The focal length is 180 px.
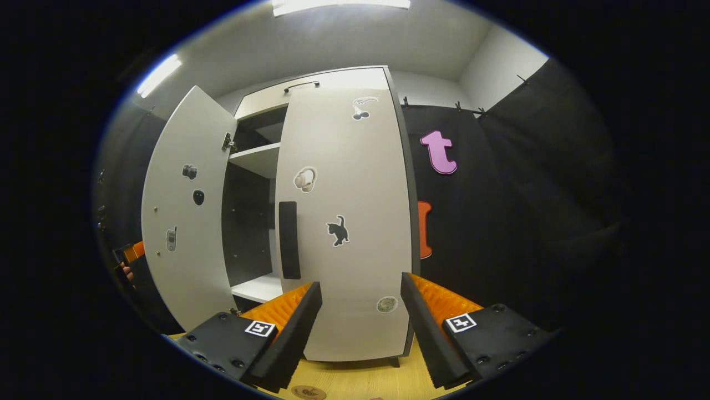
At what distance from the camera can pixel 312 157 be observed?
354mm

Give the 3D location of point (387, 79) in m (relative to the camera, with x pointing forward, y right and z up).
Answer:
(0.392, 0.094, 0.415)

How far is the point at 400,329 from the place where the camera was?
0.930 ft

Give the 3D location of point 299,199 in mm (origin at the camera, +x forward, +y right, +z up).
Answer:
(341, -111, 11)

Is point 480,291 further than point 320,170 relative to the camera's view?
Yes

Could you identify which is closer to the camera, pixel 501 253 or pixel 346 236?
pixel 346 236

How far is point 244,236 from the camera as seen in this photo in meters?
0.52

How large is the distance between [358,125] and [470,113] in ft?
3.17

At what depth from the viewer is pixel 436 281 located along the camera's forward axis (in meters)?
0.73

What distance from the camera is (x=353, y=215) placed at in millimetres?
328

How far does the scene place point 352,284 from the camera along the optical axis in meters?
0.31

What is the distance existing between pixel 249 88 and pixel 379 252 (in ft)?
7.85

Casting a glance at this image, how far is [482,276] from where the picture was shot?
690 mm

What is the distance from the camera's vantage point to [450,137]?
809 millimetres

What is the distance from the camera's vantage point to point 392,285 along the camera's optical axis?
0.30m

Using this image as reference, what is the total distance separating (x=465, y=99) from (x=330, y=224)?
6.403 feet

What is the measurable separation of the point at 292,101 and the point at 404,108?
2.404 ft

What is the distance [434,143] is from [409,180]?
0.64m

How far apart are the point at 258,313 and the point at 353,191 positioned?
0.925 feet

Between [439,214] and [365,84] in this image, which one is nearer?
[365,84]

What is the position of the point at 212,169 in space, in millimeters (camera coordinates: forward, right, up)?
(354, -386, 105)
